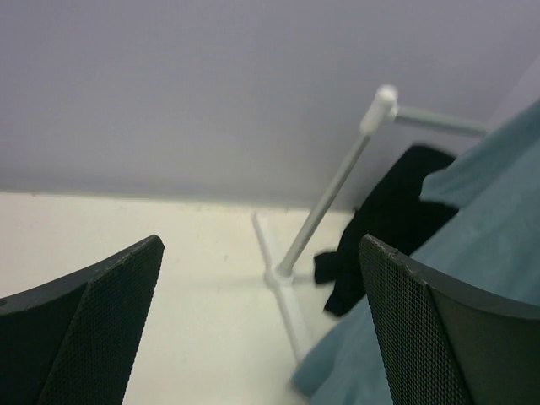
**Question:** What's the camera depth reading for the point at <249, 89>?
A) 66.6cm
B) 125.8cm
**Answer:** A) 66.6cm

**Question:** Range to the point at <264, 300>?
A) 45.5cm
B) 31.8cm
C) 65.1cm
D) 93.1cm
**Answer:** C) 65.1cm

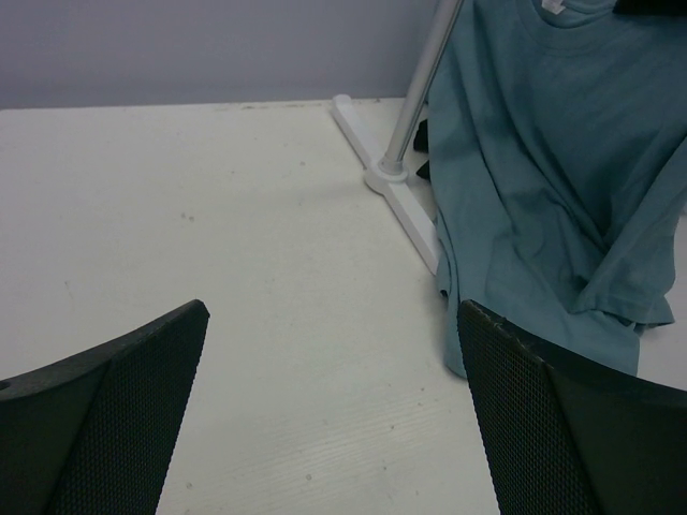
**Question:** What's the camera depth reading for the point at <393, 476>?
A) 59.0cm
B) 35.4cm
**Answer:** B) 35.4cm

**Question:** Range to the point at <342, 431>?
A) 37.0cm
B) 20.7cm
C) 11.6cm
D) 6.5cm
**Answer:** A) 37.0cm

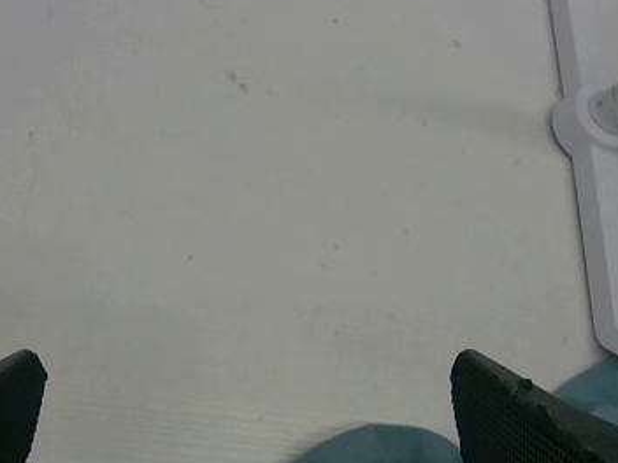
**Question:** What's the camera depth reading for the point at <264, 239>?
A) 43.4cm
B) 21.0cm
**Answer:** A) 43.4cm

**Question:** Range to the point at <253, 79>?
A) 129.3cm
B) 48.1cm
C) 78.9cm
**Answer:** B) 48.1cm

